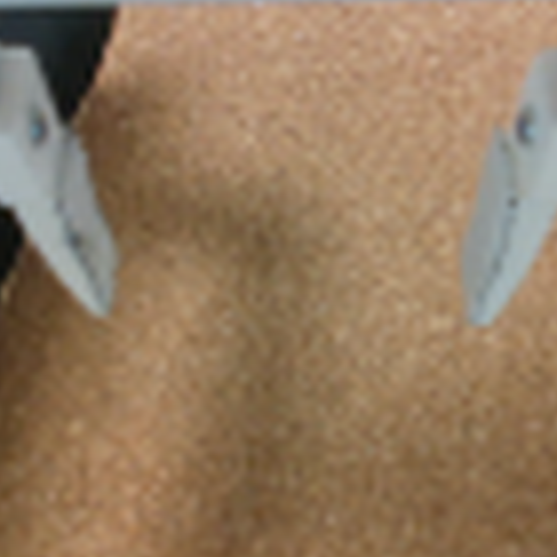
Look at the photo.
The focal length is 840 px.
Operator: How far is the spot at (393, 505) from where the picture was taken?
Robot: 12 in
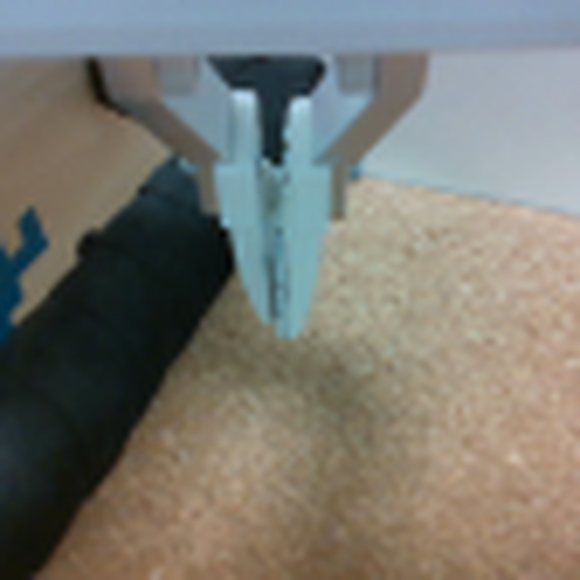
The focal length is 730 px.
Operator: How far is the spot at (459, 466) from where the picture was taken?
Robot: 12 in
